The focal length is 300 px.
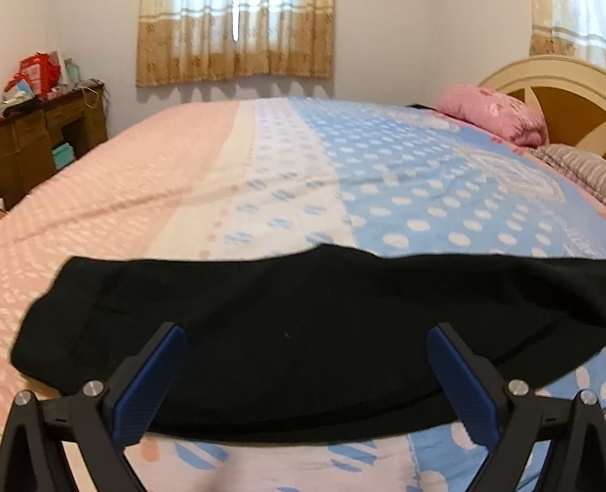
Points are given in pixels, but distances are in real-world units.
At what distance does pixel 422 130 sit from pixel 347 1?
1.656m

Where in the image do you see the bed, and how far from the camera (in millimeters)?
[266, 179], 437 millimeters

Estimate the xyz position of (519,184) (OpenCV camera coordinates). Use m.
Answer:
(0.502, -0.143, 0.538)

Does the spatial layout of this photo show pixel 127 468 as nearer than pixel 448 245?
Yes

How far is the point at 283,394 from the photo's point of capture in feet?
0.503

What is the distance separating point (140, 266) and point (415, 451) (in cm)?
24.2

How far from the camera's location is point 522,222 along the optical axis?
0.377m

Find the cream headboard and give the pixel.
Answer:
(592, 108)

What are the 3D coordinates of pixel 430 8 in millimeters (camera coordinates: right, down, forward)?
(1047, -1956, 1665)

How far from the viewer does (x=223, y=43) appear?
1694 millimetres

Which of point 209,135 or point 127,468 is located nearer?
point 127,468

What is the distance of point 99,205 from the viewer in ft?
1.103

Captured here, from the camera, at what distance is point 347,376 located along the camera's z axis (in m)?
0.168

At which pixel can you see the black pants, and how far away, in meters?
(314, 299), 0.216 meters

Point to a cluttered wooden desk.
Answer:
(36,141)

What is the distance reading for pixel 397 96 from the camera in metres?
2.077

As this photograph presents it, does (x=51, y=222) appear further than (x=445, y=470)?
Yes

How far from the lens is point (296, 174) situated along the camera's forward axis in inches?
18.03

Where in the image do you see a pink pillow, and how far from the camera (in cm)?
(496, 117), 98.6 cm

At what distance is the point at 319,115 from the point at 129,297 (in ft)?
3.026

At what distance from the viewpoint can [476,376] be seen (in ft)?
0.212

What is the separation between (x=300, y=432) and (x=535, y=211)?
1.783ft
